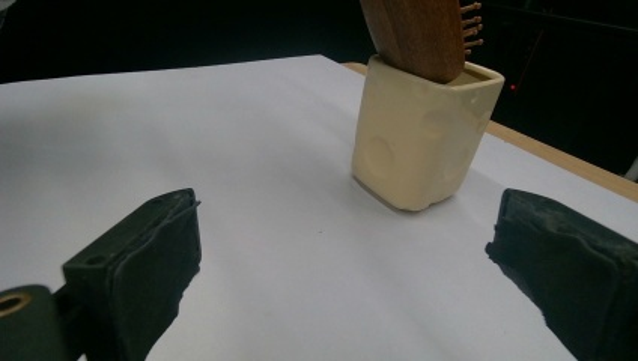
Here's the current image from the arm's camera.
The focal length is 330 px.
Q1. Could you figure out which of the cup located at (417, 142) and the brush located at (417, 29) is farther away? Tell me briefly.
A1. The cup is deeper.

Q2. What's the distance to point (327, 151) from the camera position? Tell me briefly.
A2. Approximately 34.7 centimetres.

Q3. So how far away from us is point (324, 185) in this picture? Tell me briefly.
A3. It's about 29.6 centimetres away.

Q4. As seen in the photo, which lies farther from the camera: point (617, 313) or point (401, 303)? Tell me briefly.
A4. My answer is point (401, 303).

